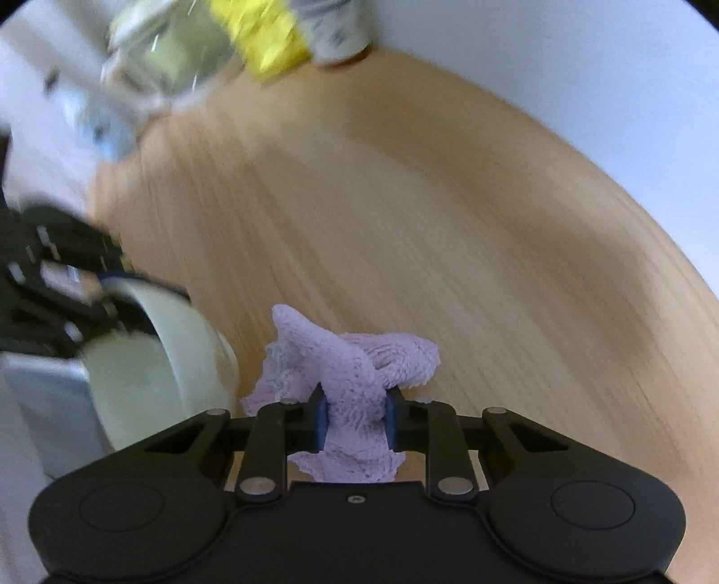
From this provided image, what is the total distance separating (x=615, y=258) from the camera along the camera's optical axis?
6.14 inches

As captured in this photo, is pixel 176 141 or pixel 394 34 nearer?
pixel 394 34

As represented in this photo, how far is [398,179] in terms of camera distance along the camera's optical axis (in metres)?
0.22

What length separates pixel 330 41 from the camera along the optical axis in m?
0.24

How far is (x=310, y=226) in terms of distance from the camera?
22.5cm

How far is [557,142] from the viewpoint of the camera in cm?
19.1

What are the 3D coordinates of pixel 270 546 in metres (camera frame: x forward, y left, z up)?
(0.041, 0.013, -0.036)

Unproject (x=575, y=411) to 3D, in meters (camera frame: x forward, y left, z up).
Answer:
(0.140, -0.112, -0.051)

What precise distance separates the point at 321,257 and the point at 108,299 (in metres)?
0.13

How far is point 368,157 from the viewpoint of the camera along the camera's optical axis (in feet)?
0.76

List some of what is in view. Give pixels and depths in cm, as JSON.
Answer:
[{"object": "pink cloth", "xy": [355, 382], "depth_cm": 11.7}]

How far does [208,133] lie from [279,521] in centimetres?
39.6

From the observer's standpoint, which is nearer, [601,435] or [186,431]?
[186,431]

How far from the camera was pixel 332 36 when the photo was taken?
0.24 meters

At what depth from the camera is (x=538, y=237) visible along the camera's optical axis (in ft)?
0.57

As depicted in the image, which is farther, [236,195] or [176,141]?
[176,141]

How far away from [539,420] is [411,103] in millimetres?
253

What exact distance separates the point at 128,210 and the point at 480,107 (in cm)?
39.1
